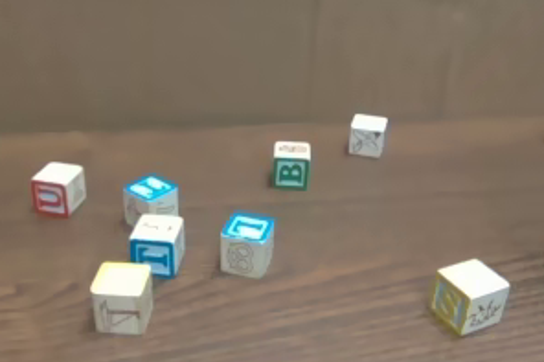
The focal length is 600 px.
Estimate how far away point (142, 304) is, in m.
0.34
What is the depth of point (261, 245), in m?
0.39
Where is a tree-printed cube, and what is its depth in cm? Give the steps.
Location: (293, 151)
Edges: (291, 142), (291, 188)
Span in pixels = 188 - 142 = 46 px
Real span ~ 3.9 cm
Depth = focal length * real span / span in pixels = 600 * 3.9 / 46 = 50.9 cm
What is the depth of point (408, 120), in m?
0.65
